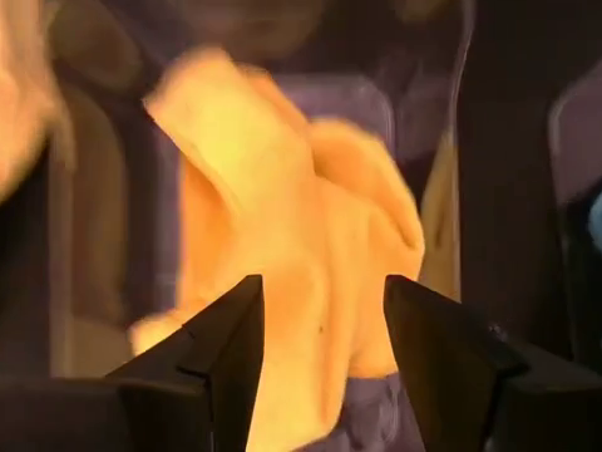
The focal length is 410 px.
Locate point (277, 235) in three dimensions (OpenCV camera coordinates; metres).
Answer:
(-0.010, 0.004, 0.177)

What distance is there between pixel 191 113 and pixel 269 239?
0.076 m

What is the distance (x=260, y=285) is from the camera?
3.91 inches

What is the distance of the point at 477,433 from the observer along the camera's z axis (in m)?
0.066

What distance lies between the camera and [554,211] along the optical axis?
9.68 inches

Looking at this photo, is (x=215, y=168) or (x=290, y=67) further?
(x=290, y=67)

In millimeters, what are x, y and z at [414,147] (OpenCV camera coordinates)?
(70, -48, 253)

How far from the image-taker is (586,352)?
0.241 meters

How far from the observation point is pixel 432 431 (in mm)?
83

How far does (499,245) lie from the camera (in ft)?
0.814

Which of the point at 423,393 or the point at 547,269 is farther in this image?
the point at 547,269

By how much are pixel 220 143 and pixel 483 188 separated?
161mm

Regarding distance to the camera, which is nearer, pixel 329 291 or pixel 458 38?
pixel 329 291

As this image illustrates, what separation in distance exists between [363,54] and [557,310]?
0.195m

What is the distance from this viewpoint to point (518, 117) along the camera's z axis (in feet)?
0.818

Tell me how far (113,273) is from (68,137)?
3.85 inches

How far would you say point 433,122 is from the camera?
25.3 cm
